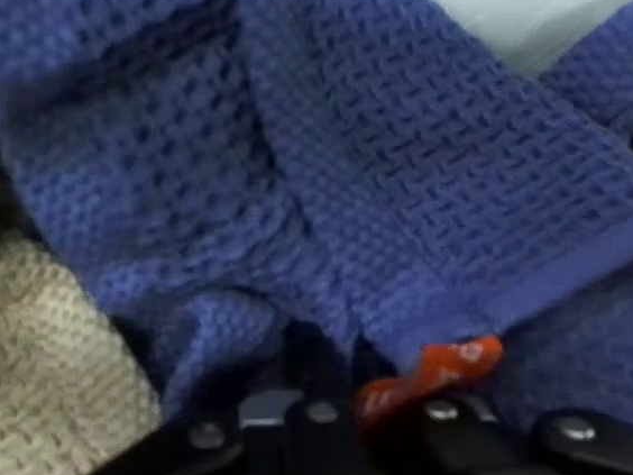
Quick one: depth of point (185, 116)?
14.0 centimetres

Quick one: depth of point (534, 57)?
19.5 centimetres

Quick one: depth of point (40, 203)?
13.9 centimetres

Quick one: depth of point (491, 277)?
14.6 centimetres

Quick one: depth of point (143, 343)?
15.3 centimetres

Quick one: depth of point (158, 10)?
13.4 centimetres

